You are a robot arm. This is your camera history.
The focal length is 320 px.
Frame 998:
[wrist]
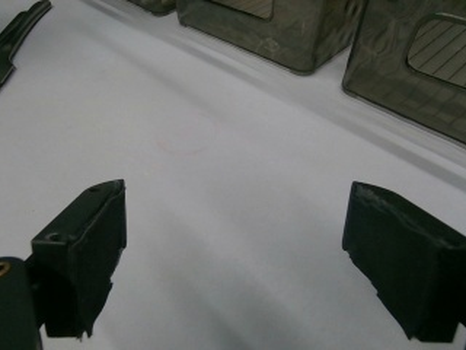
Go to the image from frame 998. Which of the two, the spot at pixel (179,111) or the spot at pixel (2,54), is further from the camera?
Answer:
I'd go with the spot at pixel (2,54).
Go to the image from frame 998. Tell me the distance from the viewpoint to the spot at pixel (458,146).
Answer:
Looks like 0.187 m.
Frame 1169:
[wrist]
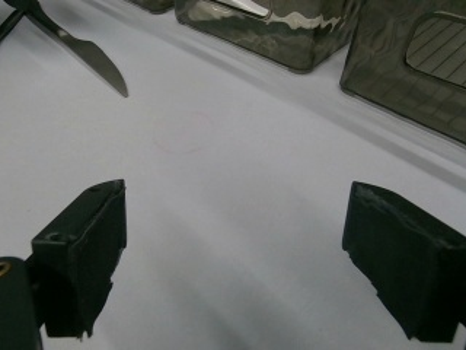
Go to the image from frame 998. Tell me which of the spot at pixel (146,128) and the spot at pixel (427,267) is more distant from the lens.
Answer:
The spot at pixel (146,128), it's more distant.
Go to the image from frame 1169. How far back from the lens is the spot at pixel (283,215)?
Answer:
Close to 0.160 m.
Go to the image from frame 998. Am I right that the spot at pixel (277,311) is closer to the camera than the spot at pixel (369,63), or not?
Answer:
yes
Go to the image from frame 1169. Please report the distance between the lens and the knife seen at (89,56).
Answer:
0.263 m or so.
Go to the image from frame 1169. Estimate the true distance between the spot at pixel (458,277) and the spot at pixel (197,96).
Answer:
Looks like 0.185 m.
